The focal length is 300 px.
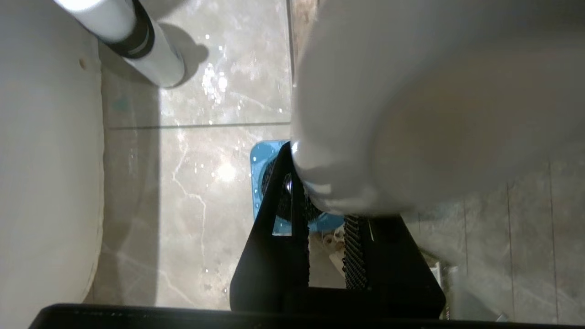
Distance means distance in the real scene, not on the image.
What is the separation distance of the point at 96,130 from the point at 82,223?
14.3 centimetres

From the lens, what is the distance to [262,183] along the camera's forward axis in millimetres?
317

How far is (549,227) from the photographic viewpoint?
1.582 feet

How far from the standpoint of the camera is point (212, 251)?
481 millimetres

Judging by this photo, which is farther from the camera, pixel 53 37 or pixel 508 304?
pixel 508 304

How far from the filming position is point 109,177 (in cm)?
47.1

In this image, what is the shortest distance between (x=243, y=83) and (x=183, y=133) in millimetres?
128

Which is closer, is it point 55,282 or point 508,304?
point 55,282

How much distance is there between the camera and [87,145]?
429 millimetres

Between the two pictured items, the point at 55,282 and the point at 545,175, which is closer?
the point at 55,282

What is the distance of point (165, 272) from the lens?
0.474 meters

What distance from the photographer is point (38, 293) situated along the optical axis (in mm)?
342

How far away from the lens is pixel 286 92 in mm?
488

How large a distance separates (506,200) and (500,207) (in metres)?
0.016

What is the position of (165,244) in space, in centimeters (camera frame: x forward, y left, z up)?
(47.5, 20.9, -13.0)

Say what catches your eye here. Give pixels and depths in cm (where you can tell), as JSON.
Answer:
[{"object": "bristles", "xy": [284, 208]}, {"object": "holder", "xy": [261, 160], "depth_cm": 32.5}]

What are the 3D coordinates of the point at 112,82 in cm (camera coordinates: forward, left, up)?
(47.5, 29.5, 13.2)

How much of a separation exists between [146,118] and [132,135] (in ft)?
0.119
